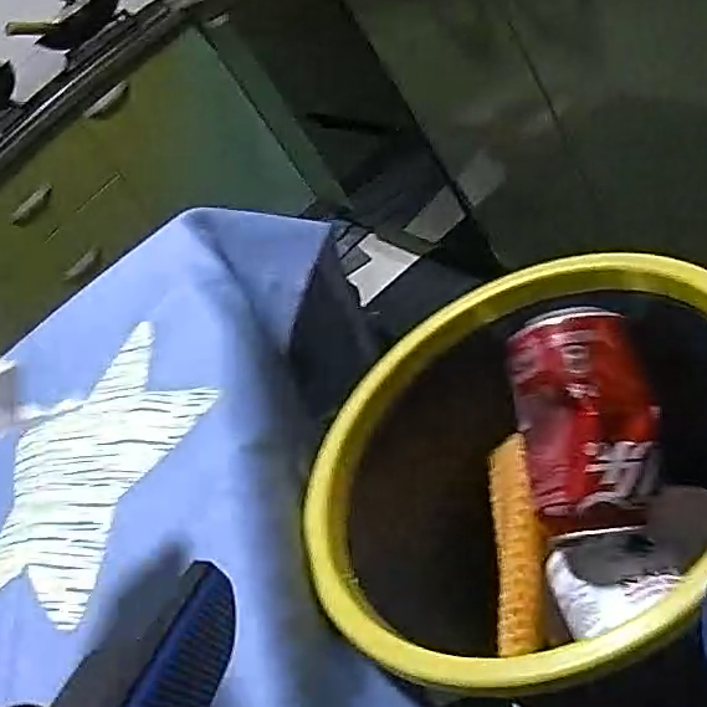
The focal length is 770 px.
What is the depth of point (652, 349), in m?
0.391
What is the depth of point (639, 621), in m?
0.253
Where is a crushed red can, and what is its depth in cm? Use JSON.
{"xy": [589, 419], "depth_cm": 36.0}
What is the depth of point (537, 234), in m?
1.272
